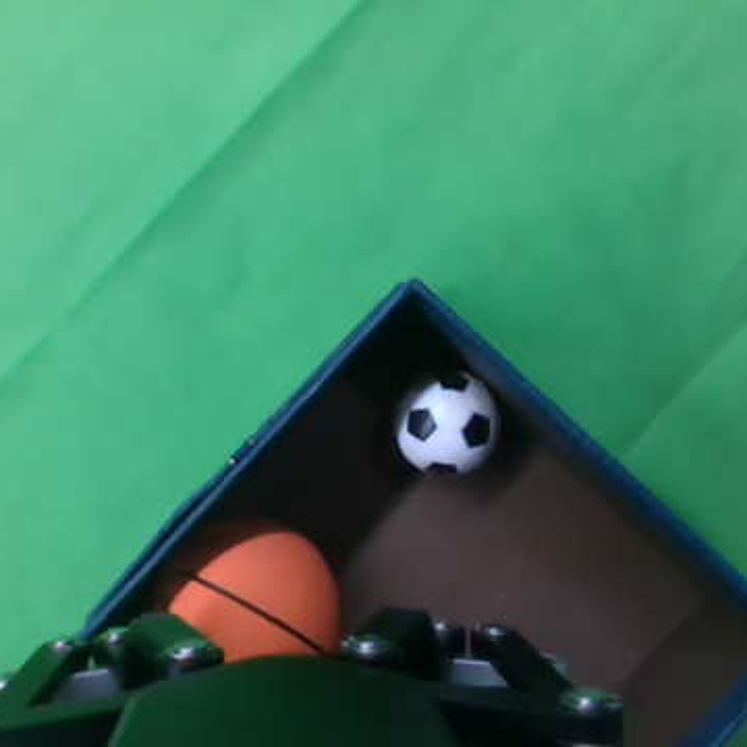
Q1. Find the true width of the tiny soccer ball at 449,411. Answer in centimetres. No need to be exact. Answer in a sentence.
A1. The tiny soccer ball at 449,411 has a width of 3 centimeters.

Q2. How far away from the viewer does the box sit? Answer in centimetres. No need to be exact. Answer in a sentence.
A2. The box has a depth from the camera of 33 centimeters.

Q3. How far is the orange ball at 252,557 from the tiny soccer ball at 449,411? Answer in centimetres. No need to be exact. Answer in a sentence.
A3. A string stretched from the orange ball at 252,557 to the tiny soccer ball at 449,411 would measure 8 centimeters.

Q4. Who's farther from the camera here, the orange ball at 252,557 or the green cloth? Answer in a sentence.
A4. Of the orange ball at 252,557 and the green cloth, the camera is farther from the green cloth.

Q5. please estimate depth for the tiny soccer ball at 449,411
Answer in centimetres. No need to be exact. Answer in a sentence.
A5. The tiny soccer ball at 449,411 sits 29 centimeters from the camera.

